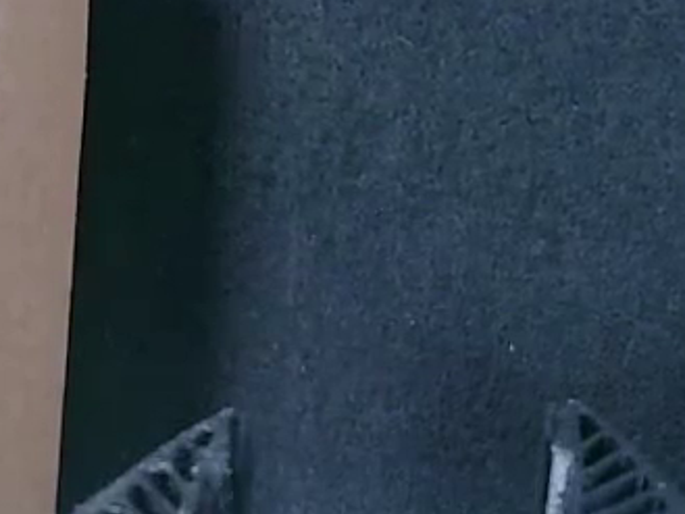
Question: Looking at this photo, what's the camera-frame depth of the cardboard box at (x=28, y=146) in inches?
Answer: Maybe 5.9 in.

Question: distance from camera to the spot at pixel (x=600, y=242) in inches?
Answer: Maybe 7.0 in.

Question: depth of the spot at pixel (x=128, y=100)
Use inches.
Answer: Approximately 7.5 in.

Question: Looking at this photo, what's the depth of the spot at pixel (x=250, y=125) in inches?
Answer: It's roughly 7.4 in from the lens.

